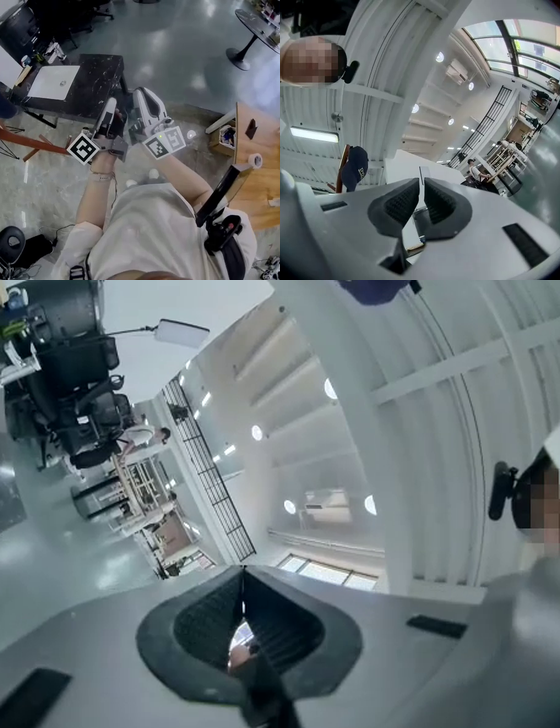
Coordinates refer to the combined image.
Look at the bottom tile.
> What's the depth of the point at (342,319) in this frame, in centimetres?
107.9 centimetres, roughly.
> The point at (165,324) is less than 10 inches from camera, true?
No.
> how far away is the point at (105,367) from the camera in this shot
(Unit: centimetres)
About 104.5 centimetres.
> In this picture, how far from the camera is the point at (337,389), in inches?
I'd say 52.4 inches.
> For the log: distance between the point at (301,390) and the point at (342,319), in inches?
Around 195.8 inches.
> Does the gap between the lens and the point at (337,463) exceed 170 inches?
Yes.
